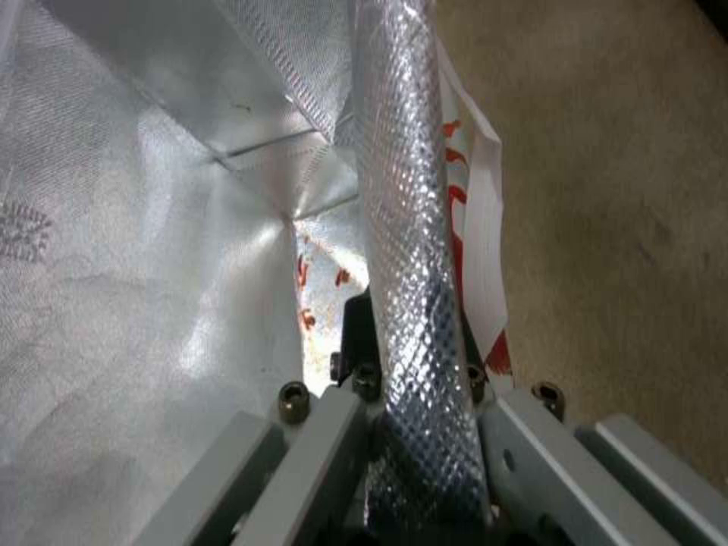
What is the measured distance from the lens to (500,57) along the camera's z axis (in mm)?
902

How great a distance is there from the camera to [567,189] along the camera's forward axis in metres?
0.739

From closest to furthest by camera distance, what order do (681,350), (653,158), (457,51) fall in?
(681,350) → (653,158) → (457,51)

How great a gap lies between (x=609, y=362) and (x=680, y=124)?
1.445 feet

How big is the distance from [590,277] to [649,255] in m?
0.111

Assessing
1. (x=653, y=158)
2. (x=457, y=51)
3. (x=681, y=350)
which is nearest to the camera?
(x=681, y=350)

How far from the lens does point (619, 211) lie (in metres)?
0.706

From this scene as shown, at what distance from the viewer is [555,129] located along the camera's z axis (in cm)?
79.8

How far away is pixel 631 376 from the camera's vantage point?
595 mm

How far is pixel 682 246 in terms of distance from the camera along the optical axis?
0.662 metres

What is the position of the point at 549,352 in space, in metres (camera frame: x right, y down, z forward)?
(0.310, 0.096, 0.625)

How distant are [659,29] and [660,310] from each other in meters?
0.547

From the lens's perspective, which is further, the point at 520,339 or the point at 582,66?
the point at 582,66

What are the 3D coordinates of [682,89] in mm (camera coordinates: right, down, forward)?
(672, -302, 778)

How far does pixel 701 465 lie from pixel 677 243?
0.969 feet

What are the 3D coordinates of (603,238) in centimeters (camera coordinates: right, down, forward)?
(44.5, -5.5, 69.1)

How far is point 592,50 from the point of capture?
858mm

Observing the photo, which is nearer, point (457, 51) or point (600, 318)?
point (600, 318)

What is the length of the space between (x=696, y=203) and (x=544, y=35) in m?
0.445

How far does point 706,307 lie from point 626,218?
0.166 m

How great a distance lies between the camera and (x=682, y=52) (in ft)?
2.659

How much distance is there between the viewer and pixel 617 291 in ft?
2.134

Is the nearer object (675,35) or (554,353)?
(554,353)
